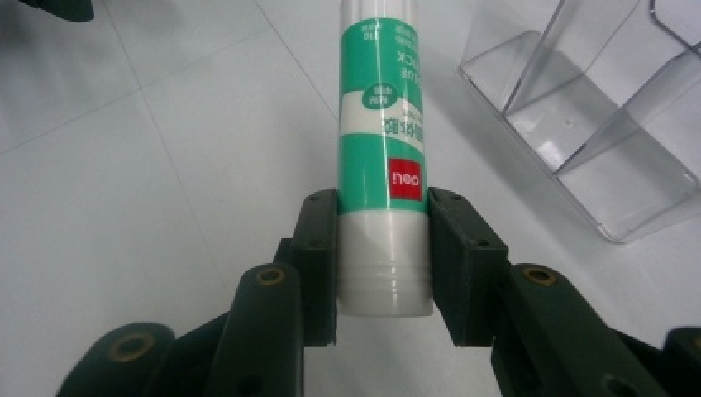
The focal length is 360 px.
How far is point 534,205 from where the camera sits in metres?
0.175

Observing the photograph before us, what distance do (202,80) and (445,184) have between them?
0.159m

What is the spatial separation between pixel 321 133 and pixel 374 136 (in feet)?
0.404

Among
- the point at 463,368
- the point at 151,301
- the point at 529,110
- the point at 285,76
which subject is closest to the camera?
the point at 463,368

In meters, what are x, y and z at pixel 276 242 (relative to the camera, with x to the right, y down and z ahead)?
(-0.036, 0.022, 0.178)

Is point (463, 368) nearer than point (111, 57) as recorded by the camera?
Yes

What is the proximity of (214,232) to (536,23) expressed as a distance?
0.739 feet

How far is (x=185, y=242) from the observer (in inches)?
7.17

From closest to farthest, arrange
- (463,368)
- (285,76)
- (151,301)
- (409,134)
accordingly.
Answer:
(409,134) < (463,368) < (151,301) < (285,76)

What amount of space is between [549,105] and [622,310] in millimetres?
107

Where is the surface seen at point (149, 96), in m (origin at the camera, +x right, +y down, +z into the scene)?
(-0.123, -0.062, 0.219)

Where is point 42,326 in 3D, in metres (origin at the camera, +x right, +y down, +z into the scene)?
(-0.147, 0.062, 0.171)

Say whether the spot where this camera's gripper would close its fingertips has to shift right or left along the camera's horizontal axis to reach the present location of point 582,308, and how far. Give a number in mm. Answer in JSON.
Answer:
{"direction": "right", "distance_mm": 29}

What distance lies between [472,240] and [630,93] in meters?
0.188

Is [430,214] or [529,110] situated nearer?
[430,214]

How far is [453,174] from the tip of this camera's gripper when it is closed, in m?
0.087

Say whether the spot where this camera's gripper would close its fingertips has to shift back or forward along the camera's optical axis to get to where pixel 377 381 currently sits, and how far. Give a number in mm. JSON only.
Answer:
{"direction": "forward", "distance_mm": 39}

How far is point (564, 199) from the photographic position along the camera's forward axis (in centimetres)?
17.5

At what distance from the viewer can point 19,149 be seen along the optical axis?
21.1cm

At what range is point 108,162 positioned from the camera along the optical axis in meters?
0.203

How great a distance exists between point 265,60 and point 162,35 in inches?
3.04

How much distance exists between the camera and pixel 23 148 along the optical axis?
211 mm

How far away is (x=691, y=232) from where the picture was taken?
0.541 feet

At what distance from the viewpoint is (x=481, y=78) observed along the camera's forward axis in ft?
0.675

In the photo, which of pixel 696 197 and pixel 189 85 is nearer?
pixel 696 197

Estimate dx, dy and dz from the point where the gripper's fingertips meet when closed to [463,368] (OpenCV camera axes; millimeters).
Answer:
(39, 65, 39)

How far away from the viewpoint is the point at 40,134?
0.214m
